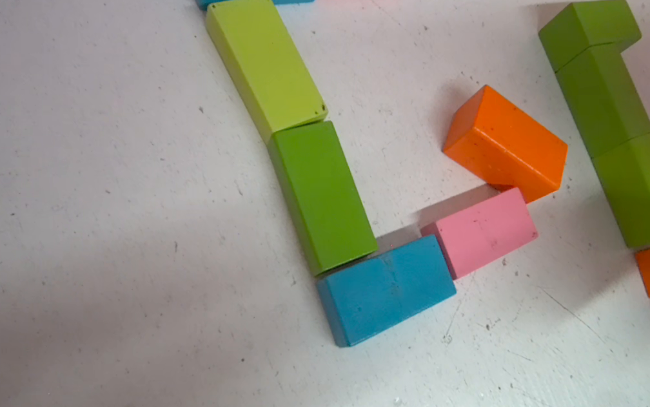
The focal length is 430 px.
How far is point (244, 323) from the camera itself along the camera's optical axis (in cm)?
17.9

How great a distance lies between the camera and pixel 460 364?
0.202 metres

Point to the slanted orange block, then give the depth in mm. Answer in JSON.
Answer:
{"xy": [507, 142], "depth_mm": 215}

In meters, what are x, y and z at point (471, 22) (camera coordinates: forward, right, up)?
(0.274, 0.094, 0.108)

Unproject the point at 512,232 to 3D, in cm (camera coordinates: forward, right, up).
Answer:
(21.6, 9.9, -1.4)

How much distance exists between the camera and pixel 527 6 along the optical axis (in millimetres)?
296

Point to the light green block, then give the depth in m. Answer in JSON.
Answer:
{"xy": [265, 68], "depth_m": 0.200}

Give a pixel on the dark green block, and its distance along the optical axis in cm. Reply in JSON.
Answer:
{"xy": [322, 196], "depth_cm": 19.1}

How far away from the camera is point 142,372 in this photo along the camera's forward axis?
0.164 meters

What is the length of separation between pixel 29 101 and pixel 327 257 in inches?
4.97

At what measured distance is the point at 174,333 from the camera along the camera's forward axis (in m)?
0.171

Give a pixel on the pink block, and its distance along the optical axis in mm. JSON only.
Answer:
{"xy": [483, 229], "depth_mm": 211}

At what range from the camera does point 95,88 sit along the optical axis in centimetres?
19.0

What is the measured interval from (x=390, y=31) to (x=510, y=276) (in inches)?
5.73

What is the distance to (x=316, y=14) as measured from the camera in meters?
0.236

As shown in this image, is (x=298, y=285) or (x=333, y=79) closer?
(x=298, y=285)

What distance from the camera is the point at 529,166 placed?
0.711 feet

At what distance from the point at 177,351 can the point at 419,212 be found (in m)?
0.126

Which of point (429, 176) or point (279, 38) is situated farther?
point (429, 176)

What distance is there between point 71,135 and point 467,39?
21.8 cm

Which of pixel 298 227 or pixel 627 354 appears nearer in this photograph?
pixel 298 227
